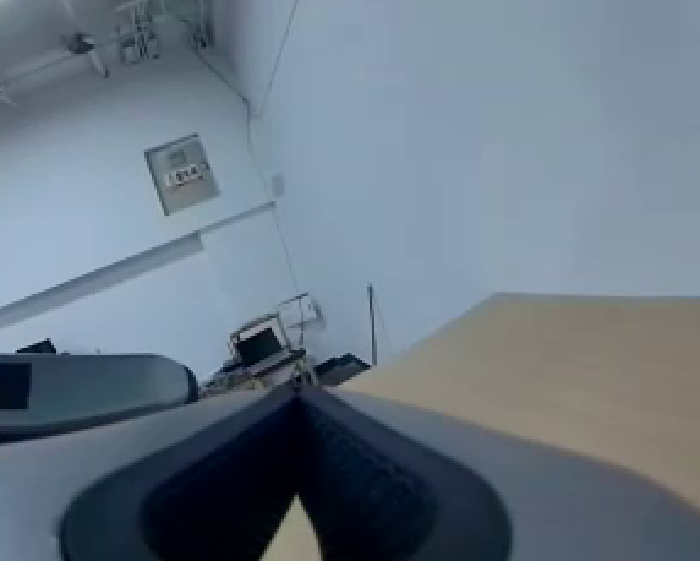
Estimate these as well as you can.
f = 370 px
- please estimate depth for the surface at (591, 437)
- The surface at (591, 437) appears at a camera distance of 463 millimetres.
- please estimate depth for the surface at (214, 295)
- The surface at (214, 295) appears at a camera distance of 2729 millimetres.
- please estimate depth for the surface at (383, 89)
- The surface at (383, 89) appears at a camera distance of 1147 millimetres.
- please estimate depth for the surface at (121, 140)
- The surface at (121, 140) appears at a camera distance of 2341 millimetres.
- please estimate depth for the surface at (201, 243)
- The surface at (201, 243) appears at a camera distance of 2656 millimetres.
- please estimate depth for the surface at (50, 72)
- The surface at (50, 72) appears at a camera distance of 1967 millimetres.
